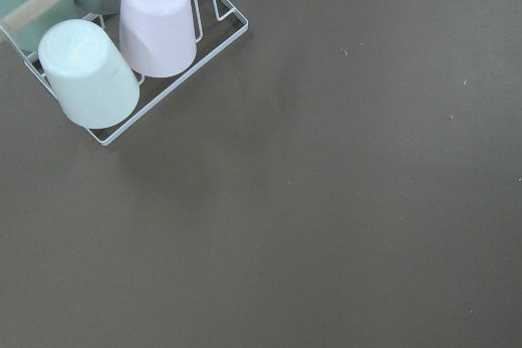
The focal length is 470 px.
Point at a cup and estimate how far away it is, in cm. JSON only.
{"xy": [91, 80], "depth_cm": 39.3}
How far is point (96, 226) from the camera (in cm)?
51.0
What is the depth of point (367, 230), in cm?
55.5
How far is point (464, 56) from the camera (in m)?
0.63
